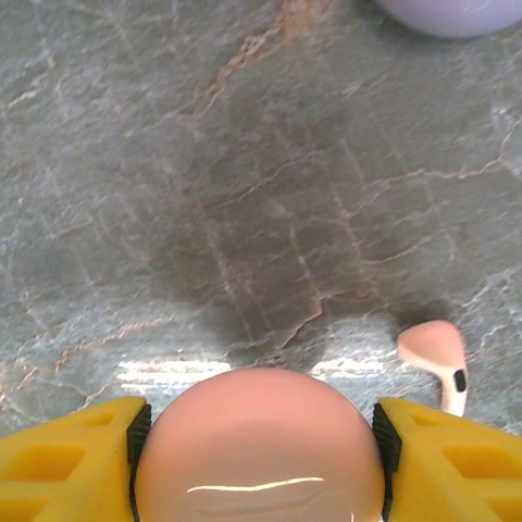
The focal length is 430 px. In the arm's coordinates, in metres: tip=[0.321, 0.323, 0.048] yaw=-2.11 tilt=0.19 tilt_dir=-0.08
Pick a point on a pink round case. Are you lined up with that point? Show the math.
Pink round case: at (259, 440)
Spot straight below the gripper: (264, 417)
Gap right in the picture ≈ 0.000 m
Gap up in the picture ≈ 0.009 m (as if seen from straight overhead; perspective puts the point's pixel below the landing spot)
Picture right, in the arm's axes = (cos(yaw), sin(yaw)) = (cos(-2.11), sin(-2.11)) = (-0.513, -0.858)
Picture up, in the arm's axes = (-sin(yaw), cos(yaw)) = (0.858, -0.513)
Move = gap right × picture right + gap up × picture up = 0.000 × (-0.513, -0.858) + 0.009 × (0.858, -0.513) = (0.008, -0.005) m
Goal = tip + move = (0.321, 0.323) + (0.008, -0.005) = (0.329, 0.318) m
Distance to move = √(0.008² + (-0.005)²) = 0.009 m
Lined up (within 0.02 m)? 0.009 < 0.02, so yes
